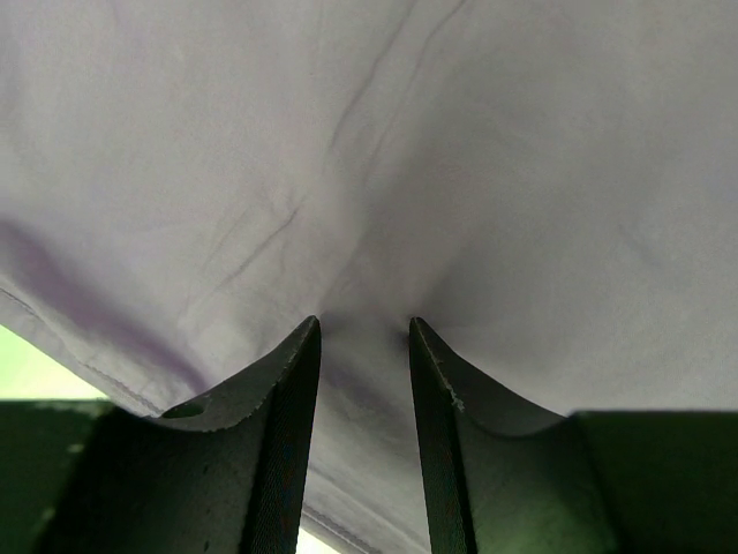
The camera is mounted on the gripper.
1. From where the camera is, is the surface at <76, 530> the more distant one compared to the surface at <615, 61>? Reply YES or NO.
NO
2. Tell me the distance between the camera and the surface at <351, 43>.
about 5.0 in
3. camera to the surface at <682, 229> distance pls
about 4.7 in
